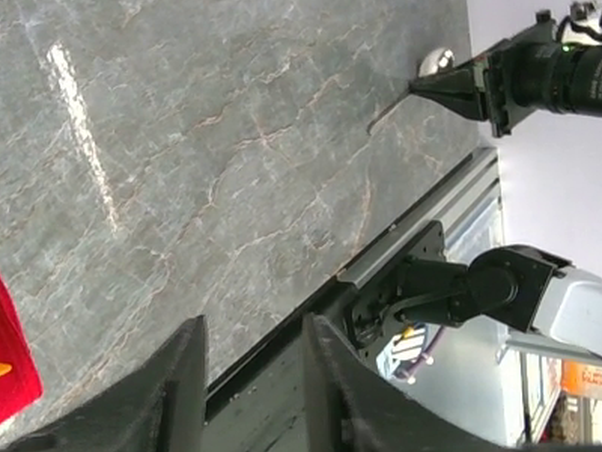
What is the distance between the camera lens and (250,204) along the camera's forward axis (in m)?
0.423

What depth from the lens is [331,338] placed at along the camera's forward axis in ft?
0.397

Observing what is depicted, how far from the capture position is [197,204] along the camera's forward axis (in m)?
0.382

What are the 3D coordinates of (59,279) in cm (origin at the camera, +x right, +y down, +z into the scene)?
(-12.8, 2.8, 30.3)

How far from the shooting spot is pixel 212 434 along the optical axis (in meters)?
0.404

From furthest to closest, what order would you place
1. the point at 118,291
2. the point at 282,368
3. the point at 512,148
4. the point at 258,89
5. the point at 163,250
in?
the point at 512,148 > the point at 282,368 > the point at 258,89 > the point at 163,250 > the point at 118,291

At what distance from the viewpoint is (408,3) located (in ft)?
1.958

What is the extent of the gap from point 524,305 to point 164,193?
1.047 ft

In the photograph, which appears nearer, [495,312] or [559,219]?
[495,312]

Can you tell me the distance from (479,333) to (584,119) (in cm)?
30.0

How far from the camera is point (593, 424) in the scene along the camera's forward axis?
1.336 meters

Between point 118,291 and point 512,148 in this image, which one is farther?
point 512,148

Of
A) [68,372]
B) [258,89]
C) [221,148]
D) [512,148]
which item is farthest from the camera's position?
[512,148]

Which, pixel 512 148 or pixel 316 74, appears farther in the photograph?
pixel 512 148

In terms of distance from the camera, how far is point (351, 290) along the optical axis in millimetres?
532

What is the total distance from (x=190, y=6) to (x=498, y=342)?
0.694m

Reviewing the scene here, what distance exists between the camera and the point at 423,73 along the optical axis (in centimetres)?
62.9

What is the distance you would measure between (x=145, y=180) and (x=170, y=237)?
0.040m

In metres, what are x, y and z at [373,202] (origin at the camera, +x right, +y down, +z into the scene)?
(0.068, -0.022, 0.566)

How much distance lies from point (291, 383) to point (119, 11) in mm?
302

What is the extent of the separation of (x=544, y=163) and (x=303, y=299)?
1.521ft

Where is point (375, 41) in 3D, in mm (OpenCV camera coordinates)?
(67, -168, 550)

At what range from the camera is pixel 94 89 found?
314 millimetres
